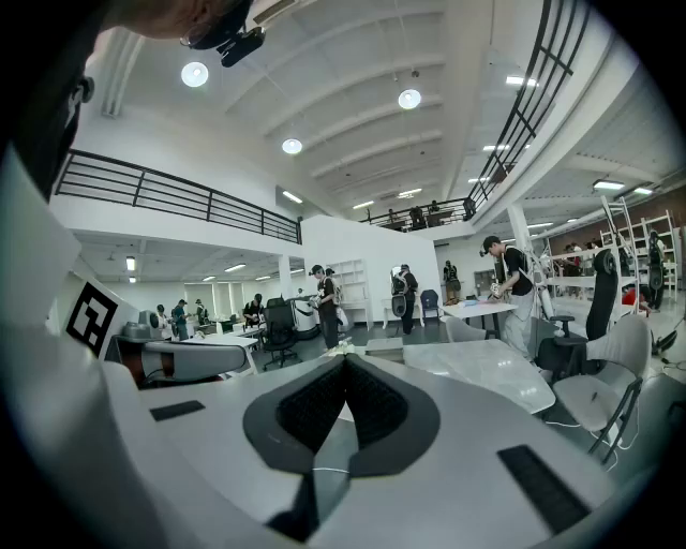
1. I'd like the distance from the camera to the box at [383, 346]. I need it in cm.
97.0
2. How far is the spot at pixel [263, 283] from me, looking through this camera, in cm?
672.5
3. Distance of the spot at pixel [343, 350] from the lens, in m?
1.035
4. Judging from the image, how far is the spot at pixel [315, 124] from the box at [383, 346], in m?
6.139
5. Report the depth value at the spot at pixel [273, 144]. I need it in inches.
173.2
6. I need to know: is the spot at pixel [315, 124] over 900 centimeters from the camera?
No
